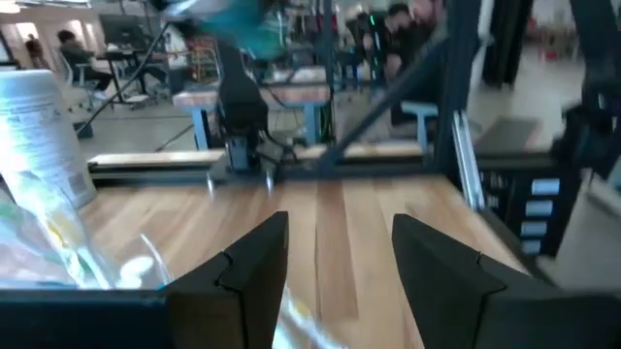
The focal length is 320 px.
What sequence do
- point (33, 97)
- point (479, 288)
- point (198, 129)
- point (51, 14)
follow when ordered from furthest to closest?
1. point (51, 14)
2. point (198, 129)
3. point (33, 97)
4. point (479, 288)

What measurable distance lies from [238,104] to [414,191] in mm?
323

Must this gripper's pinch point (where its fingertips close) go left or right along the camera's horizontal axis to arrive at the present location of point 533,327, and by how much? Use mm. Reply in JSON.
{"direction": "right", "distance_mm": 23}

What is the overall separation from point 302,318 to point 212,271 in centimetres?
23.4

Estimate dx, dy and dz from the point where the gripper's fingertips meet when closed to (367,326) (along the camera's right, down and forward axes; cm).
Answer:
(4.0, 11.6, 17.3)

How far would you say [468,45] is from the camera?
0.451 m

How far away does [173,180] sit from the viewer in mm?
576

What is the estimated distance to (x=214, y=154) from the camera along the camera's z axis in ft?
2.197

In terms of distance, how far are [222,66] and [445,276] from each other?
20.17 inches

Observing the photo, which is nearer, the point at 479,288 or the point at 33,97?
the point at 479,288

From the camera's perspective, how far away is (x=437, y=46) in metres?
0.463

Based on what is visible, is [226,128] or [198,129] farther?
[198,129]

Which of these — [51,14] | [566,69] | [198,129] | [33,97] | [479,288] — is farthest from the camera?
[566,69]

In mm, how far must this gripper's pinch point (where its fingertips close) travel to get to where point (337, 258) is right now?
273

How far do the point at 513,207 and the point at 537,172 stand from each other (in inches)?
2.94

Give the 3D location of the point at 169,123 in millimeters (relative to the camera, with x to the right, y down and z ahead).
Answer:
(-1741, -659, 3811)

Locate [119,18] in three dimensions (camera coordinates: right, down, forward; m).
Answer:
(-2.413, -1.993, 3.895)

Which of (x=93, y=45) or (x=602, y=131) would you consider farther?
(x=93, y=45)

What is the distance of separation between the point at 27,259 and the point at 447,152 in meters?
0.538

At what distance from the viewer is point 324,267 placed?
0.358m

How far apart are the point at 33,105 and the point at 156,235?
0.818 ft

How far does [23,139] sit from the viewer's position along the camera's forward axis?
428 mm

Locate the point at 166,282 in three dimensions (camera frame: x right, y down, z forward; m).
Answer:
(-0.111, 0.080, 0.238)

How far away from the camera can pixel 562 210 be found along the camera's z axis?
57.0 centimetres

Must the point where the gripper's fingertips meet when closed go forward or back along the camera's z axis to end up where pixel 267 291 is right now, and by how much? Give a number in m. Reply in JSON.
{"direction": "back", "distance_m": 0.033}

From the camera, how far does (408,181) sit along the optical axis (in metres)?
0.547

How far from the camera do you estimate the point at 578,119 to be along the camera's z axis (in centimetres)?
52.7
